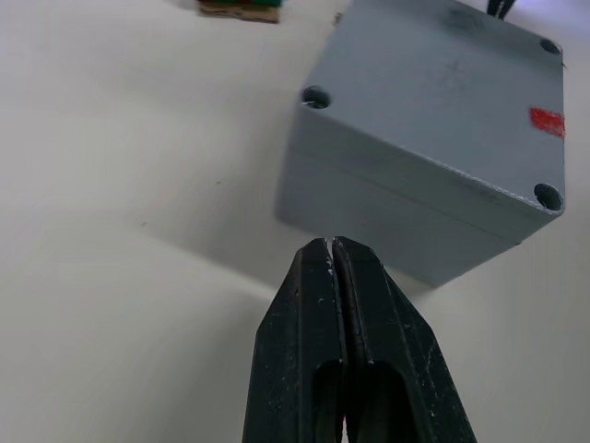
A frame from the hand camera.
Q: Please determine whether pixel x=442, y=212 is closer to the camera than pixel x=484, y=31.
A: yes
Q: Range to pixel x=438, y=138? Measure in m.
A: 0.092 m
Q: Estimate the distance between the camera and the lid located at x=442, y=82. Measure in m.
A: 0.105 m
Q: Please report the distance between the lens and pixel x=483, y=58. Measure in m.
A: 0.117 m
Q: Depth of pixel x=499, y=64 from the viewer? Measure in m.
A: 0.117 m
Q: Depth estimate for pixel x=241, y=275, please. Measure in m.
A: 0.122 m
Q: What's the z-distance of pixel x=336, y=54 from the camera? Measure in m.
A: 0.102 m
